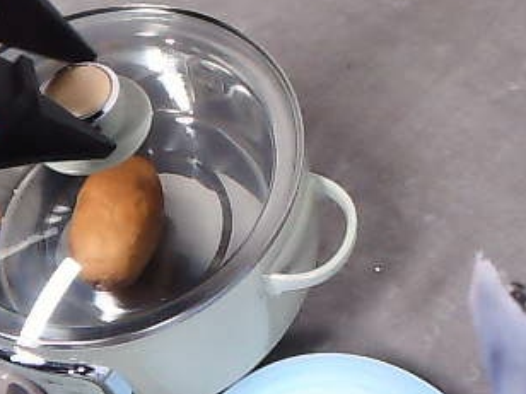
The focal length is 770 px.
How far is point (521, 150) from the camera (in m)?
0.57
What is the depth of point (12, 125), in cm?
35.6
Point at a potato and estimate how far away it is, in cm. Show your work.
Location: (118, 217)
Opposite edges: (99, 289), (135, 157)
Apparent size = √((135 − 99)² + (289 − 157)²) = 137 px
True size ≈ 8.5 cm
Distance = focal length × true size ÷ apparent size = 770 × 8.5 ÷ 137 = 47.8 cm
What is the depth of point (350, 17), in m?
0.67
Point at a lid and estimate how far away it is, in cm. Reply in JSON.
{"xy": [224, 139], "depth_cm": 53.2}
